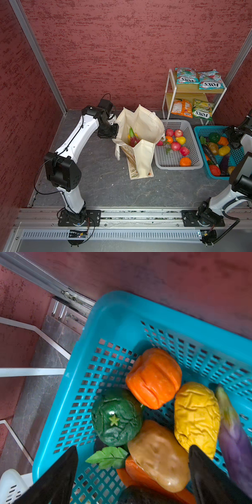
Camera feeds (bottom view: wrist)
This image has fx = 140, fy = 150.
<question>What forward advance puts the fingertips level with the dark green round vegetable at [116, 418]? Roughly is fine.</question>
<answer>0.06 metres forward.</answer>
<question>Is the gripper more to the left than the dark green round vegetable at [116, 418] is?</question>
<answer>Nope.</answer>
